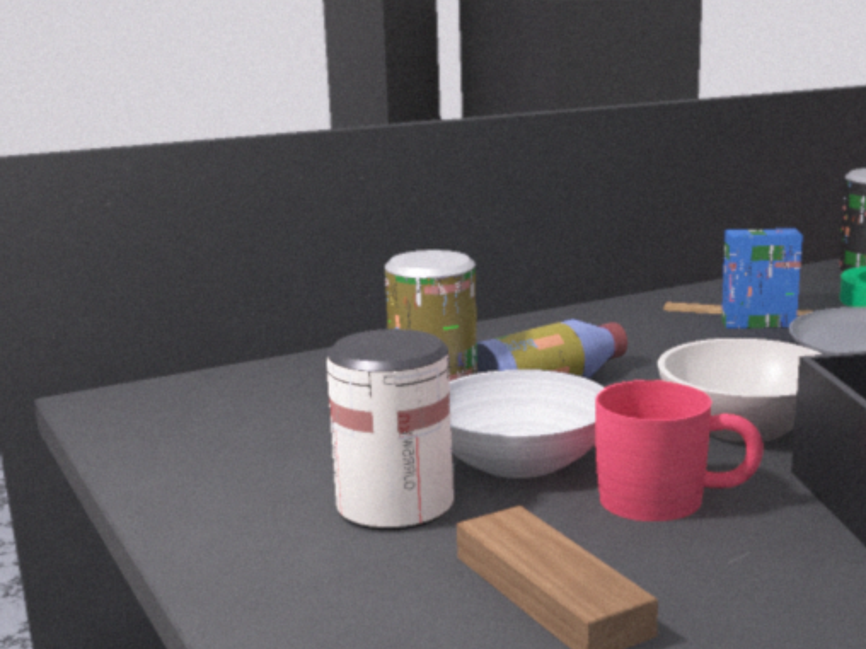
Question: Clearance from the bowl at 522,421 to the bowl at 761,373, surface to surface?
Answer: 47 mm

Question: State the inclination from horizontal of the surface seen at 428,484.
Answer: 90°

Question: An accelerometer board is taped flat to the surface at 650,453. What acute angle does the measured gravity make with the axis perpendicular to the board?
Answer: 88°

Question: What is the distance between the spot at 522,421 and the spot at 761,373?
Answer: 195 mm

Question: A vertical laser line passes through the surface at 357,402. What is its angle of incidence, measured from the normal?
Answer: 90°

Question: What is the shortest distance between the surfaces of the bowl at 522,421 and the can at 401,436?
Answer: 8 mm

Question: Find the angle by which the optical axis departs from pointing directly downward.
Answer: 73°

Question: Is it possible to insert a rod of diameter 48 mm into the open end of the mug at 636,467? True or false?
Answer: true

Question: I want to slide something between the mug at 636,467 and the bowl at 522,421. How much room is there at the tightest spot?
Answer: 8 mm

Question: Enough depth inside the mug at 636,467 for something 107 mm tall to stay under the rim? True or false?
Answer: false

